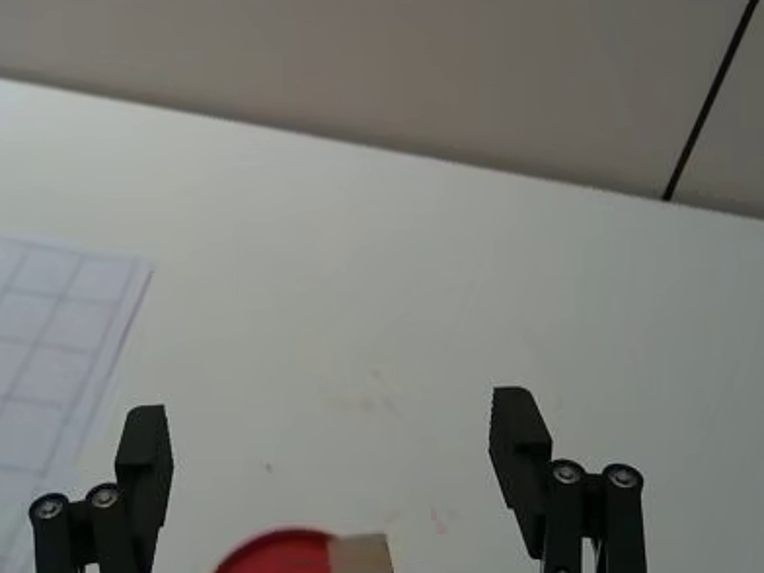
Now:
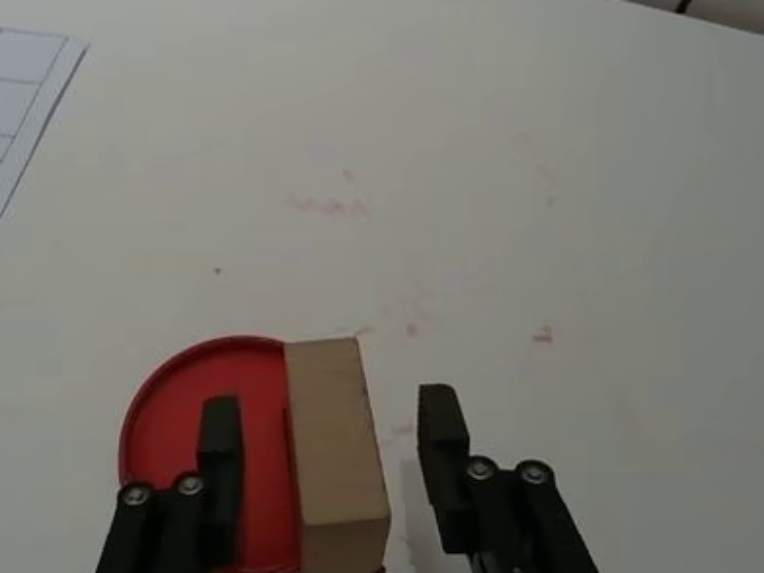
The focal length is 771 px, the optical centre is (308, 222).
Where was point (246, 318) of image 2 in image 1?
[295, 508]
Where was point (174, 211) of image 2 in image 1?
[231, 413]
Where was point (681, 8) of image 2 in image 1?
[667, 194]
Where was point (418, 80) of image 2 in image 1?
[434, 280]
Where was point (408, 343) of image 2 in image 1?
[435, 526]
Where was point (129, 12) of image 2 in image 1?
[187, 234]
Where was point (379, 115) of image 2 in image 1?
[401, 315]
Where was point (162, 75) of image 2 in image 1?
[216, 289]
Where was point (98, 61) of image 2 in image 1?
[163, 280]
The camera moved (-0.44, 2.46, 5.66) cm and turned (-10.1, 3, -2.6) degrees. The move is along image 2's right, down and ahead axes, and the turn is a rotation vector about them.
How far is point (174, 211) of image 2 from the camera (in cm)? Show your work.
Same point in image 1: (231, 413)
Lens distortion: small
Corrected for the turn = (231, 413) rotated by (10.1, -3, 2.6) degrees = (187, 270)
Shift in y = 270 − 211 = 59 px
Pixels from centre = 270 − 222 = 48 px
Depth = (focal length × move down − pixels from centre × move ahead) / shift = (771 × 2.46 − 48 × 5.66) / 59 = (1896.66 − 271.68) / 59 = 1624.98 / 59 = 27.5 cm
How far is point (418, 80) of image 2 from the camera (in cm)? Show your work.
Same point in image 1: (434, 280)
Lens distortion: small
Corrected for the turn = (434, 280) rotated by (10.1, -3, 2.6) degrees = (393, 149)
Shift in y = 149 − 80 = 69 px
Pixels from centre = 149 − 222 = -73 px
Depth = (focal length × move down − pixels from centre × move ahead) / shift = (771 × 2.46 − (-73) × 5.66) / 69 = (1896.66 − (-413.18)) / 69 = 2309.84 / 69 = 33.5 cm
